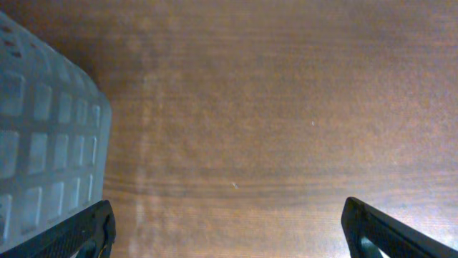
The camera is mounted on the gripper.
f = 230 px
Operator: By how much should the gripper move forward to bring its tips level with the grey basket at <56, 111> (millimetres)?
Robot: About 87 millimetres
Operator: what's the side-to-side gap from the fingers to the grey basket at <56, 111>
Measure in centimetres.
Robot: 13 centimetres left
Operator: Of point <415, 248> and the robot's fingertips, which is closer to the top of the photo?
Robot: The robot's fingertips
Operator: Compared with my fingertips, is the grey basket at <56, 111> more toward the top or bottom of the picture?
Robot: Top
